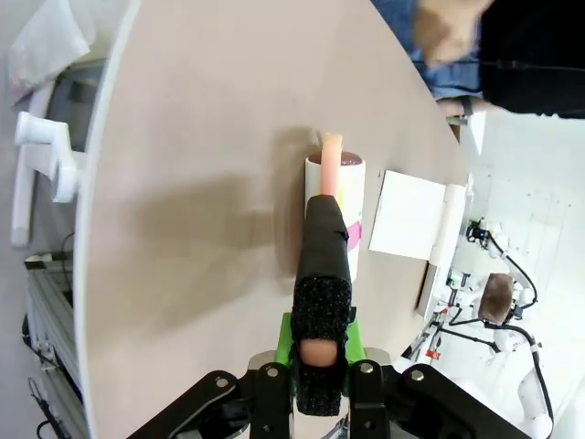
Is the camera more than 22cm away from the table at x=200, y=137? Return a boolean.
false
